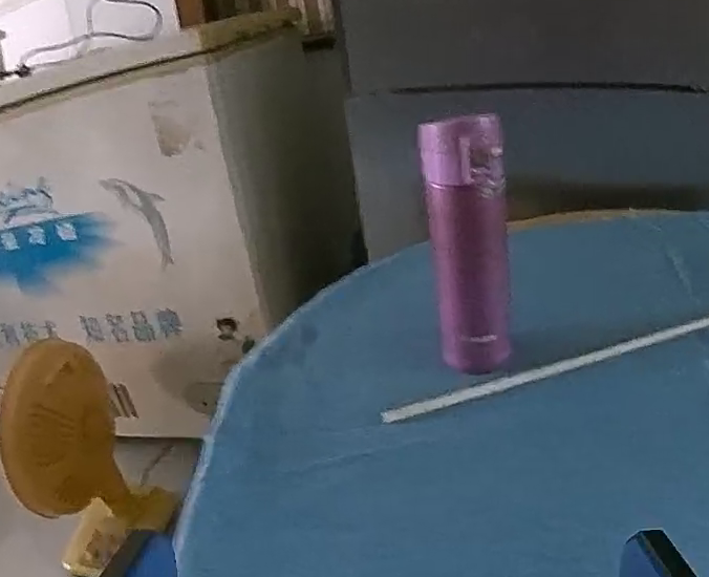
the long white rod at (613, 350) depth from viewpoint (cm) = 53.5
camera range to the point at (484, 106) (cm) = 86.4
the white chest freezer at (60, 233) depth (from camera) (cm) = 117.4
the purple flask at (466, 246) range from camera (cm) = 49.1
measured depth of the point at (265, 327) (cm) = 118.7
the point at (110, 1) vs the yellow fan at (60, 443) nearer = yellow fan at (60, 443)
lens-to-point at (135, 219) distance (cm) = 112.9
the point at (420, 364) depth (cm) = 56.3
